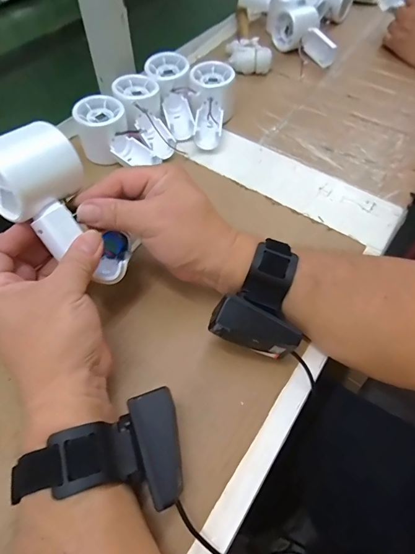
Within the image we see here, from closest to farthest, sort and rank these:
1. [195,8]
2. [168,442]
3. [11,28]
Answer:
[168,442]
[11,28]
[195,8]

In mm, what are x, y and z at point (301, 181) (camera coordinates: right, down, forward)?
(117, -119, 444)

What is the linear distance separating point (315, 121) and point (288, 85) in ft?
0.33

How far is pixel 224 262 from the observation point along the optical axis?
28.8cm

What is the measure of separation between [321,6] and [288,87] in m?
0.24

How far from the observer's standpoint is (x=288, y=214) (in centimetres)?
40.6

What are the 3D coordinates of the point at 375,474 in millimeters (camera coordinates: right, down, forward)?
(215, 254, 460)

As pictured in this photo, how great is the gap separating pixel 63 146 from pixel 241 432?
25.8 centimetres

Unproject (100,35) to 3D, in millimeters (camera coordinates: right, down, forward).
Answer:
(-138, -312, 461)

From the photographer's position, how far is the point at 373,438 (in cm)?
47.6

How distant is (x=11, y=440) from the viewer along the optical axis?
27.1 cm

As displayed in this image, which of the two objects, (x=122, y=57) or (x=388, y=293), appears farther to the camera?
(x=122, y=57)

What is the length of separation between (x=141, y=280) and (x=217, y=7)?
1419 mm

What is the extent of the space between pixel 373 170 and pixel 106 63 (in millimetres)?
383

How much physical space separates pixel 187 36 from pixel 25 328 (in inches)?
59.03

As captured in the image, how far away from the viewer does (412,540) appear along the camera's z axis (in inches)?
16.50

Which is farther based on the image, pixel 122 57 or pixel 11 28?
pixel 11 28

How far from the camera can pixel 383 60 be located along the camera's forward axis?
2.019 ft

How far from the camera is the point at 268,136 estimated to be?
19.02 inches

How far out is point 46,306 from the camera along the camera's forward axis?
0.742 feet

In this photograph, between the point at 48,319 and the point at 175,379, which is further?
the point at 175,379

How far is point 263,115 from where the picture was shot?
513 mm

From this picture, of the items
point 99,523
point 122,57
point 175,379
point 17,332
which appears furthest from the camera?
point 122,57
